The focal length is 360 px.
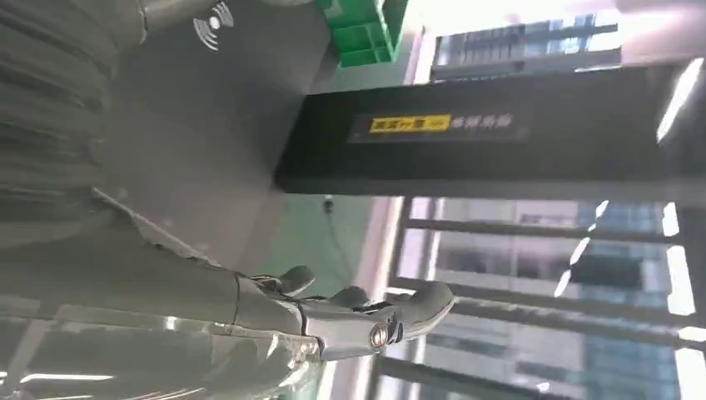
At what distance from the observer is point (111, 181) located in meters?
0.275

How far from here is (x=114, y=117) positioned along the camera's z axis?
0.274 metres
